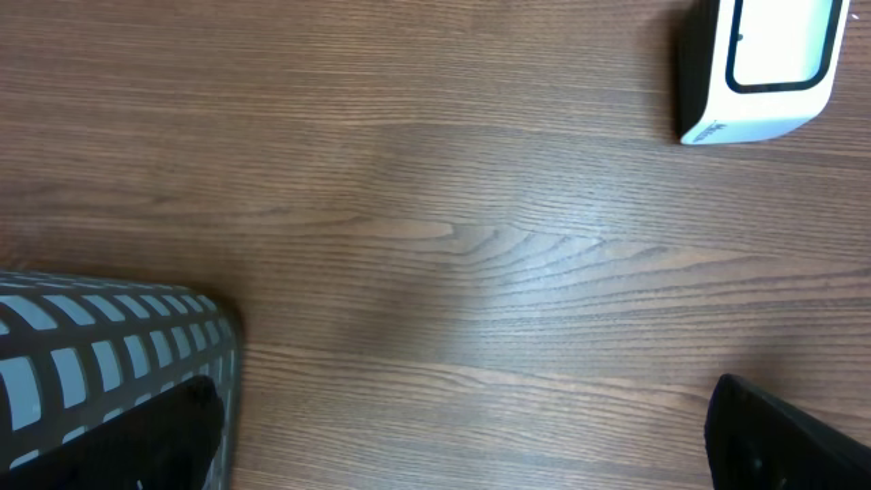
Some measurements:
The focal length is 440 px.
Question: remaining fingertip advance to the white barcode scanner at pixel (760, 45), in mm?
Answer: Close to 271 mm.

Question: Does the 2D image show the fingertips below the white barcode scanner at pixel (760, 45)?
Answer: Yes.

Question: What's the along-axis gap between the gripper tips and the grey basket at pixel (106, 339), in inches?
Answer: The grey basket at pixel (106, 339) is 3.7 in ahead.

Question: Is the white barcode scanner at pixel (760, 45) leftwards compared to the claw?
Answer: No.

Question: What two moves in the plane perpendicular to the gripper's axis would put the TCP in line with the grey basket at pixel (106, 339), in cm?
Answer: In the gripper frame, pointing the fingers straight at the grey basket at pixel (106, 339) calls for a shift of 15.4 cm left and 5.7 cm down.

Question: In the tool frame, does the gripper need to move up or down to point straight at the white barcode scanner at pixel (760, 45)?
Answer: In the gripper's own frame, the vertical direction toward the white barcode scanner at pixel (760, 45) is up.

